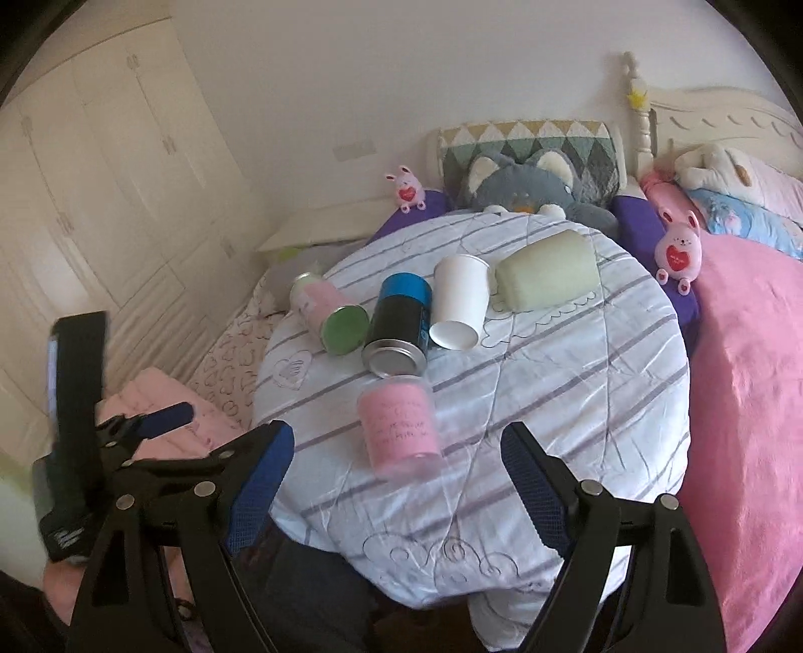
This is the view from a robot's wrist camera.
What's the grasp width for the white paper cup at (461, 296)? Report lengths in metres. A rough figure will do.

0.06 m

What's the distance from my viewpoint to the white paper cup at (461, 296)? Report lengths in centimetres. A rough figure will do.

31 cm

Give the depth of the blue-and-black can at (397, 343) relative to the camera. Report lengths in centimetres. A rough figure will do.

29 cm

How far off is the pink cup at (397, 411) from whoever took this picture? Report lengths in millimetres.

235 mm

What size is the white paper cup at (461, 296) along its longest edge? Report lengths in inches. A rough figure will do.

4 in

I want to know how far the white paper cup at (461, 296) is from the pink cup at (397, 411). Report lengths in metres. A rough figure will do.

0.14 m

